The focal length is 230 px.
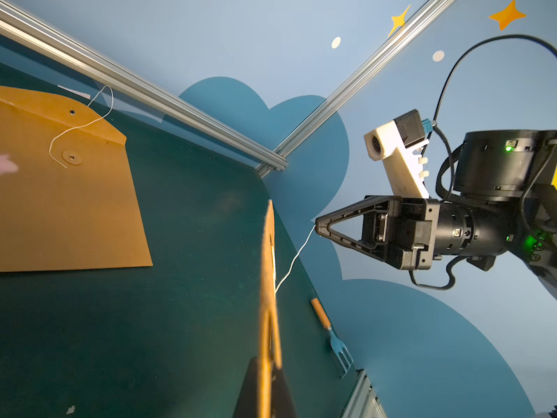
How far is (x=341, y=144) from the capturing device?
763mm

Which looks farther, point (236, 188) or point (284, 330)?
point (236, 188)

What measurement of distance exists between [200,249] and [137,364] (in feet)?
0.661

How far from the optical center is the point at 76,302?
9.53 inches

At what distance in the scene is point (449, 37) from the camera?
2.142 feet

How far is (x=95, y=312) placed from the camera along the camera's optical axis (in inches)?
9.88

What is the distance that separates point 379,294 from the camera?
26.58 inches

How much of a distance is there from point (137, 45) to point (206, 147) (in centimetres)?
25.9

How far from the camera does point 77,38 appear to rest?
37.4cm

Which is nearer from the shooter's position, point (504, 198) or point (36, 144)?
point (504, 198)

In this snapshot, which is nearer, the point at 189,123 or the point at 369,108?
the point at 189,123

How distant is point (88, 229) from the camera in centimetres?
29.3

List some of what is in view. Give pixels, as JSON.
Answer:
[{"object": "file bag", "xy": [266, 289]}]

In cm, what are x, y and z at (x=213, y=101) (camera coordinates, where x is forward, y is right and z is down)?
(58.4, -16.2, -24.4)

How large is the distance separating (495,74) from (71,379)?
0.925 metres

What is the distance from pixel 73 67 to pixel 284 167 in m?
0.603

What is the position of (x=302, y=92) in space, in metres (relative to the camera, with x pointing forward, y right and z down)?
(0.698, 0.065, -0.307)

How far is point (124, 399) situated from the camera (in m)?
0.230
